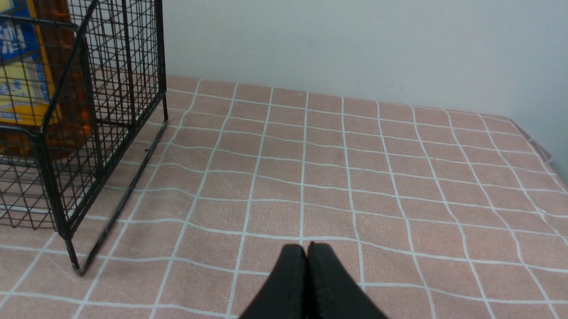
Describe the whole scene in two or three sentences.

A brownish table marked with pale crossing lines stands in front of a plain, light wall. On the left, a black wire basket holds an amber-brown item with a yellow and blue label. The dark tips of a gripper show at the bottom, and the rest of the tabletop is empty.

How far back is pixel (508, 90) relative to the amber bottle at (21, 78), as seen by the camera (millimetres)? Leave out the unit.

249

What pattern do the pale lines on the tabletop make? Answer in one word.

Grid

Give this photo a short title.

Wire basket on a table

